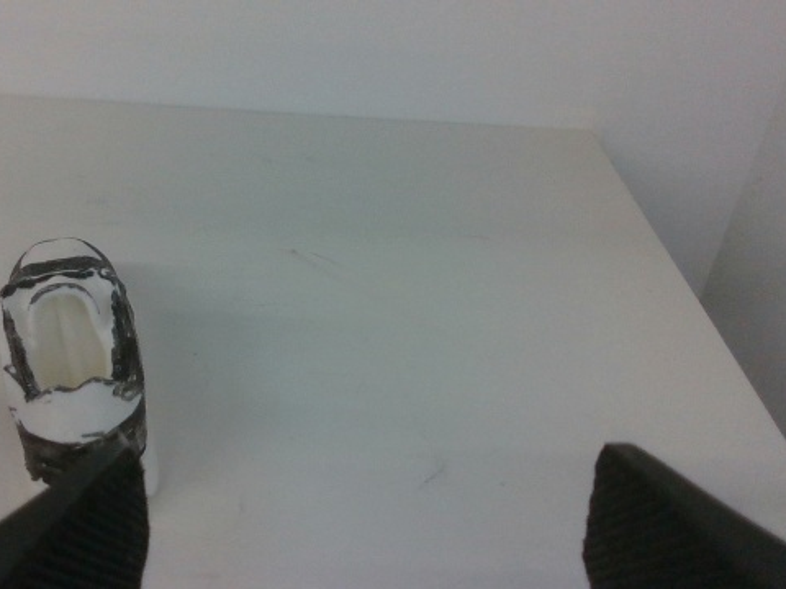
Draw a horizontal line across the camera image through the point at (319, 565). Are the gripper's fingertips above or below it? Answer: The gripper's fingertips appear above the point at (319, 565) in the camera image.
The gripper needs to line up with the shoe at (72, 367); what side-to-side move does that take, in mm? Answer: 97 millimeters to the left, more or less.
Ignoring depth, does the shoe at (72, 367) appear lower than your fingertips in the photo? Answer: No.
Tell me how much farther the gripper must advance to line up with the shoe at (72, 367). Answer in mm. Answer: I'd say 131 millimeters.
